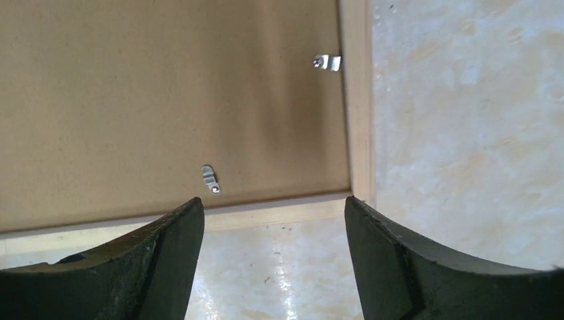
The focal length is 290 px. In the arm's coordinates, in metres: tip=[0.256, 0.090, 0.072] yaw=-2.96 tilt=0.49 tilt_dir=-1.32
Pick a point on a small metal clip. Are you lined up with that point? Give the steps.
Small metal clip: pixel (210, 181)
Where the gripper would land: (279, 160)
Gap right in the picture: about -0.050 m
Gap up in the picture: about -0.017 m
Picture right, in the arm's axes = (cos(yaw), sin(yaw)) = (cos(-2.96), sin(-2.96)) = (-0.984, -0.181)
Picture up, in the arm's axes = (-sin(yaw), cos(yaw)) = (0.181, -0.984)
Move = gap right * picture right + gap up * picture up = -0.050 * (-0.984, -0.181) + (-0.017) * (0.181, -0.984) = (0.046, 0.026) m
New position = tip + move = (0.256, 0.090) + (0.046, 0.026) = (0.302, 0.116) m
Length of the move = sqrt(0.046^2 + 0.026^2) = 0.053 m
Lined up (within 0.02 m)? 0.053 >= 0.02, so no
